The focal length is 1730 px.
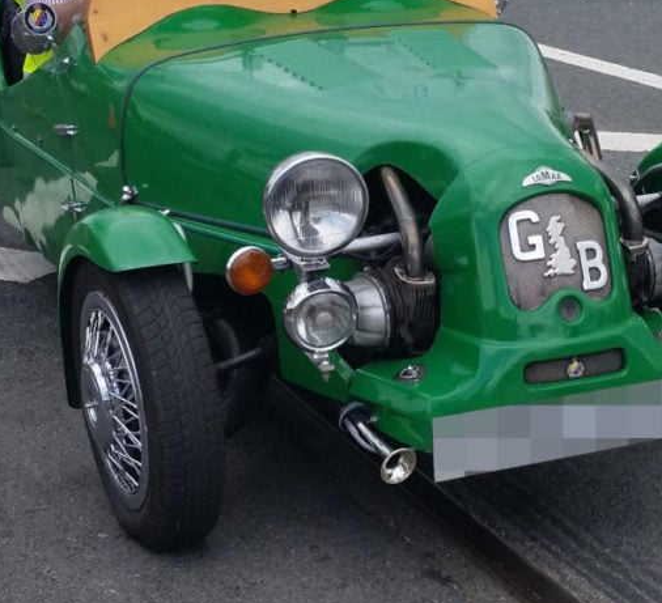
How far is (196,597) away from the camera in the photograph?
13.0 feet

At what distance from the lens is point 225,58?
4.65 meters

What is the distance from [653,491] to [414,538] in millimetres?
657

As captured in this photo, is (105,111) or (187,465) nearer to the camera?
(187,465)

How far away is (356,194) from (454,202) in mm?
226

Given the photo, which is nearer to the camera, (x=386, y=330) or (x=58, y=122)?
(x=386, y=330)

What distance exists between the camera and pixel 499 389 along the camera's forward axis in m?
3.78

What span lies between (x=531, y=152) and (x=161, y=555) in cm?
130

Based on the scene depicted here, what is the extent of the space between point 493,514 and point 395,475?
560 mm

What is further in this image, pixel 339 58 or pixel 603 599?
pixel 339 58

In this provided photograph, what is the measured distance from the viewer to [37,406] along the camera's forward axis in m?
5.19

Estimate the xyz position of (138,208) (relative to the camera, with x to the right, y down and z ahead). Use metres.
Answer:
(-0.47, -0.23, 4.25)

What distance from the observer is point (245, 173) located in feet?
14.0

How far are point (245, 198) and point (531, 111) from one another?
0.73 metres

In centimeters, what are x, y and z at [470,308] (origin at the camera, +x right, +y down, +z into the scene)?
(31, 1, 385)

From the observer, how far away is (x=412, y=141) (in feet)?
13.2

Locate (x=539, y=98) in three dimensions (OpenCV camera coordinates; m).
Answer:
(0.53, -0.52, 4.41)

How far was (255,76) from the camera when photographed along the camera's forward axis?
14.8 feet

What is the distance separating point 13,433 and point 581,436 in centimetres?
184

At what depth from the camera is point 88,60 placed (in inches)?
194

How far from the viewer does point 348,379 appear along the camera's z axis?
398cm
